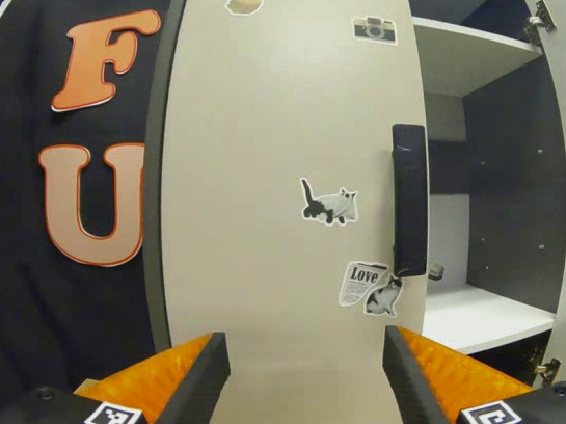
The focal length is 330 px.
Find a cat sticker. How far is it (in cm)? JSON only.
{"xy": [333, 208], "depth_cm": 29.6}
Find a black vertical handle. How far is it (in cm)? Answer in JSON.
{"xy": [408, 133], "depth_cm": 26.6}
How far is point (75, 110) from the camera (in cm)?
66.7
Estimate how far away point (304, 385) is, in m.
0.280
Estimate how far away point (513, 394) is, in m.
0.070
